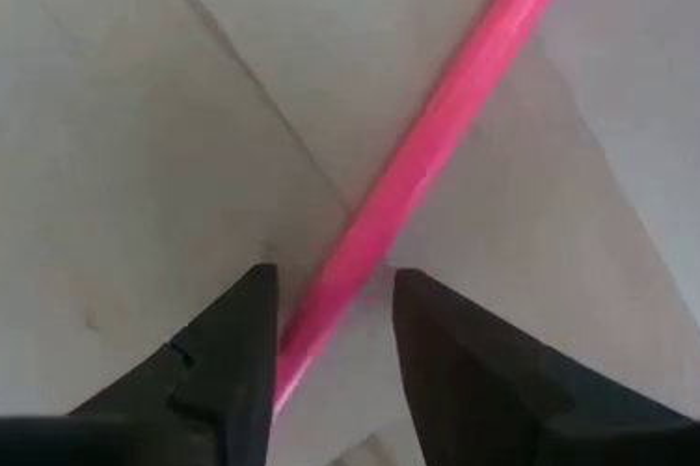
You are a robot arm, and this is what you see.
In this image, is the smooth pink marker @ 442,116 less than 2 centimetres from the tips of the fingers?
No.
